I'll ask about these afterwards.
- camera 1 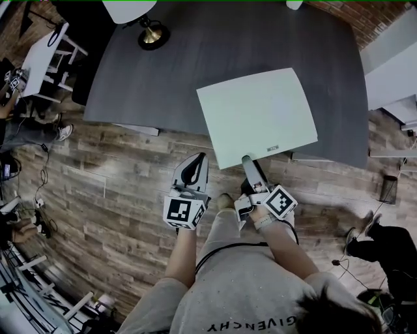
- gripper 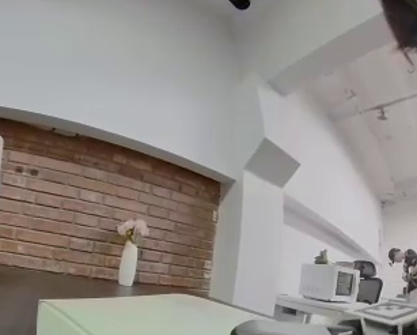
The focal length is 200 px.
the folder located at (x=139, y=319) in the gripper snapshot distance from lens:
17.2 cm
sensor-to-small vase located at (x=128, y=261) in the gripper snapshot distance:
74.6 cm
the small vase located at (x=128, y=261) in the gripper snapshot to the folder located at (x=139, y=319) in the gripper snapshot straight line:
66.6 cm
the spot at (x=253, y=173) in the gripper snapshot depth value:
134.9 cm
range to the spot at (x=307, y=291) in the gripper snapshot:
132.3 cm
